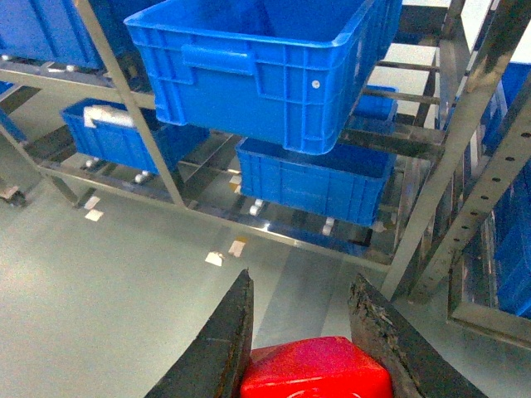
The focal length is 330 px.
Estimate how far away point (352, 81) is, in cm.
52.1
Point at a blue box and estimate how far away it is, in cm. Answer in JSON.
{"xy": [271, 70], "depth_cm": 43.3}
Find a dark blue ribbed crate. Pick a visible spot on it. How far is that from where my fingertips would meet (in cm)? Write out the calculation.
Where the fingertips would meet: at (300, 282), depth: about 10.1 cm
Dark blue ribbed crate: at (338, 184), depth: about 88.0 cm
Ahead = object depth - fingertip depth = 88.0 - 10.1 = 77.9 cm
Right of the fingertips: about 17.0 cm
Down from the fingertips: about -8.5 cm
Distance = sqrt(ahead^2 + right^2 + down^2) = sqrt(77.9^2 + 17.0^2 + (-8.5)^2) = 80.2 cm
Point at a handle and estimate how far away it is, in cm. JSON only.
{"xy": [196, 57], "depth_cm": 44.6}
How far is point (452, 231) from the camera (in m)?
0.73
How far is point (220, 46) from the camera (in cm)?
43.3
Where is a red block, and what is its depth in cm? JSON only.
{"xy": [325, 366], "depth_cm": 7.3}
